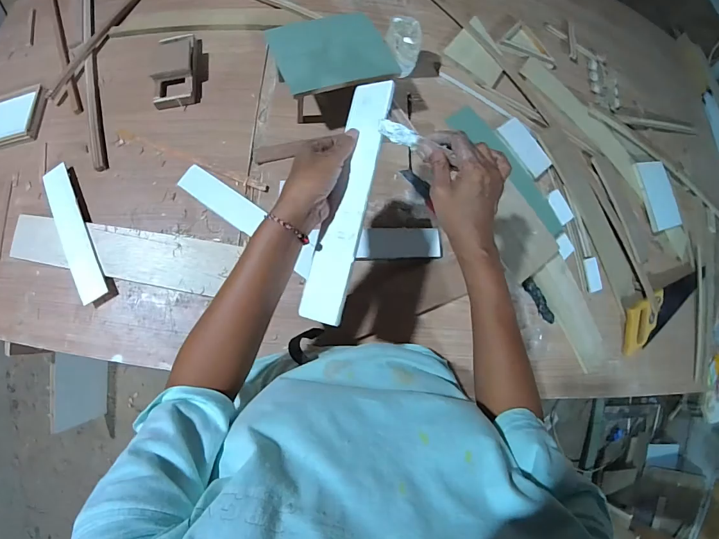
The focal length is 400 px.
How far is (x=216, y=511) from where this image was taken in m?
0.17

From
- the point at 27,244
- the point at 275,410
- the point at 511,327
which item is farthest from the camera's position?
the point at 27,244

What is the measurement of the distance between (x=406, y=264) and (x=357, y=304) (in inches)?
3.96

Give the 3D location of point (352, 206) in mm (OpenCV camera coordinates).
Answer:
(-6, -61, 382)

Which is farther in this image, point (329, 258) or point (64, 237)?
point (64, 237)

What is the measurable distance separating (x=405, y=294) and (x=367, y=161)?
254mm

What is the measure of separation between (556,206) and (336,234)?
1.631ft

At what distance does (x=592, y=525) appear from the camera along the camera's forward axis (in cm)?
19.8

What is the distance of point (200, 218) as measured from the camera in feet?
1.90

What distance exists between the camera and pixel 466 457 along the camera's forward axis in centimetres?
26.0

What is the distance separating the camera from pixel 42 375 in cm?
114.1

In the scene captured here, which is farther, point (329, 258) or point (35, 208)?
point (35, 208)

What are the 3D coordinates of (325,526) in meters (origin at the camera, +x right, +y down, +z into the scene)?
(-0.013, 0.146, 0.191)

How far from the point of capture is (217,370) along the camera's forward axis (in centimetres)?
32.6

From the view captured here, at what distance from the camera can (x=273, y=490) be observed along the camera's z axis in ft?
0.65

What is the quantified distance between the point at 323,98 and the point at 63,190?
1.547 ft

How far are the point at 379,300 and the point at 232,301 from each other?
0.28 metres

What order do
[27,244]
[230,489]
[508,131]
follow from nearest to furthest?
[230,489]
[27,244]
[508,131]

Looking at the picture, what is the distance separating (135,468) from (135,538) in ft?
0.18

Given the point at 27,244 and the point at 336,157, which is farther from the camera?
the point at 27,244

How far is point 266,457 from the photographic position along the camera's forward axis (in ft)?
0.70

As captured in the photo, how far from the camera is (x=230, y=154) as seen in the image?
0.60 m

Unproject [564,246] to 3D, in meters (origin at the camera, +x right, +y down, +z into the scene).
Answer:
(0.384, -0.048, 0.662)
